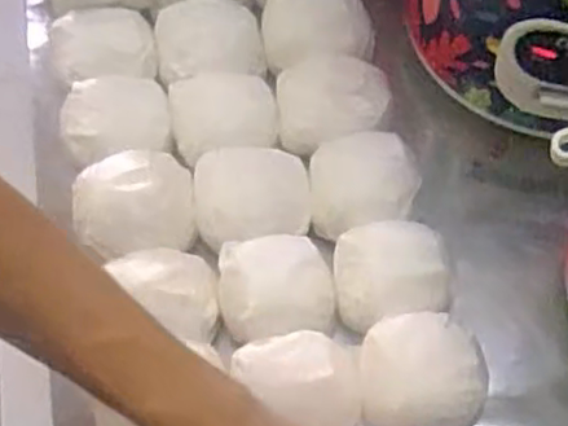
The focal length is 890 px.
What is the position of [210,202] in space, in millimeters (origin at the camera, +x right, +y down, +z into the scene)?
(-54, -7, 655)

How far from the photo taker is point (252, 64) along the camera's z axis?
709 millimetres

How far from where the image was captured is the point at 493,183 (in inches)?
27.61

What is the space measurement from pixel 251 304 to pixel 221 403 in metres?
0.167

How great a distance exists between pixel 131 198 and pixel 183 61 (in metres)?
0.132

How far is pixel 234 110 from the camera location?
688 millimetres

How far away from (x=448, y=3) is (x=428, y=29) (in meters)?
0.043

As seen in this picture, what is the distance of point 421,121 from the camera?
724 mm

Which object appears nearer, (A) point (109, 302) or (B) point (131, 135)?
(A) point (109, 302)

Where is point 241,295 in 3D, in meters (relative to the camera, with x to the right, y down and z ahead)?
(-0.029, 0.056, 0.599)

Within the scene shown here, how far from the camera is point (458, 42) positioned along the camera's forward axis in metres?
0.638

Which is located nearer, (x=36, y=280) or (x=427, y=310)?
(x=36, y=280)

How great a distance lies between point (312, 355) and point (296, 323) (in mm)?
31

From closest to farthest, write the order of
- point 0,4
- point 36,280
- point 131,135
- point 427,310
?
point 36,280, point 427,310, point 131,135, point 0,4

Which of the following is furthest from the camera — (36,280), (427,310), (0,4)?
(0,4)

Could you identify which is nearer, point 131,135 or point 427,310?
point 427,310

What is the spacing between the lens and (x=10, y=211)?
1.386 ft

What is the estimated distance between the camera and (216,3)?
2.338 feet

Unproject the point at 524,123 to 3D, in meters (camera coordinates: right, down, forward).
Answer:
(0.178, -0.066, 0.661)

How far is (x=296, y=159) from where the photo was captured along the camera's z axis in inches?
26.20

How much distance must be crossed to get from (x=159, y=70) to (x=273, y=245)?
18.6 cm

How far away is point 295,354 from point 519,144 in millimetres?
245

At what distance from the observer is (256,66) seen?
70.9cm
